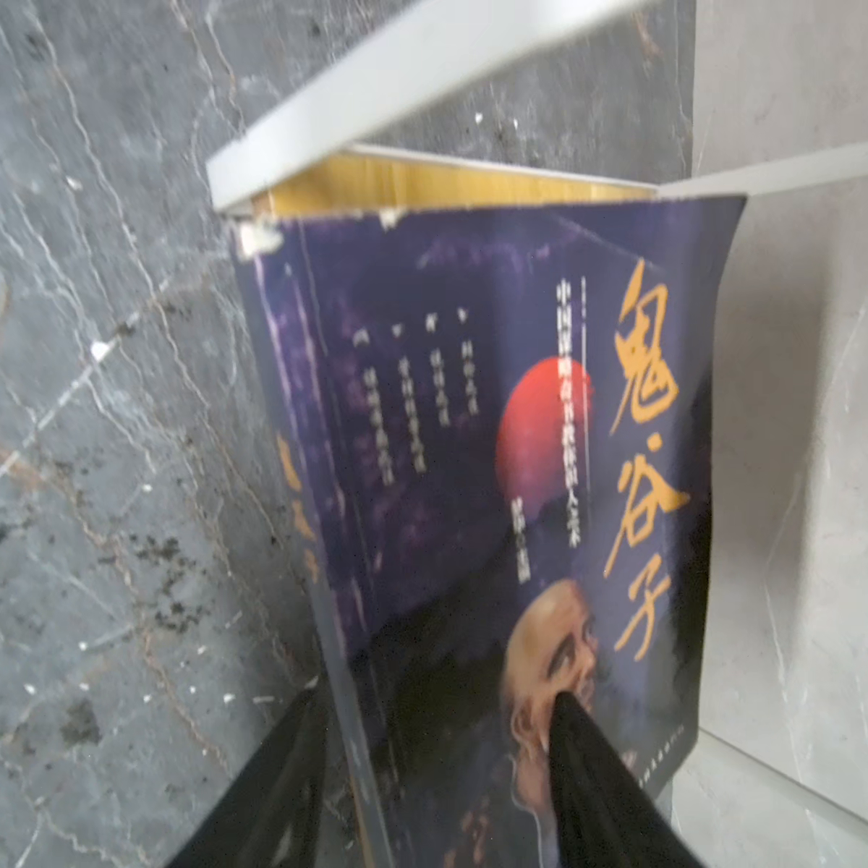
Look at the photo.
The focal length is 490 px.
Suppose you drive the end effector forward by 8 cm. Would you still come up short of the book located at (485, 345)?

no

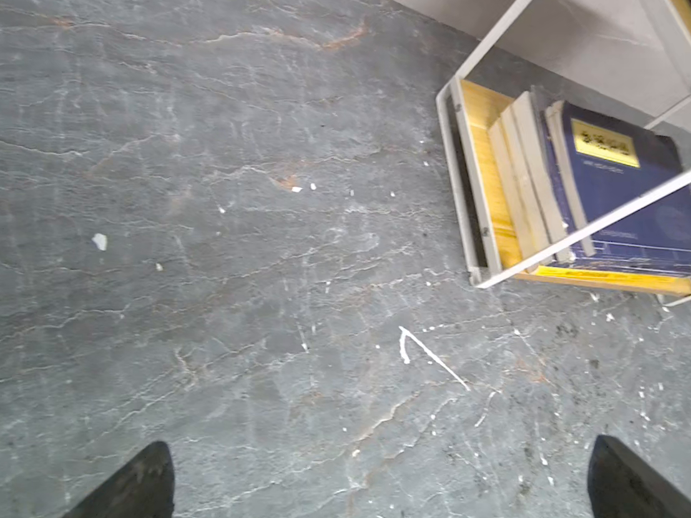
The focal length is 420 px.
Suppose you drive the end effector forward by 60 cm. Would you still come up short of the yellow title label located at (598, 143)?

no

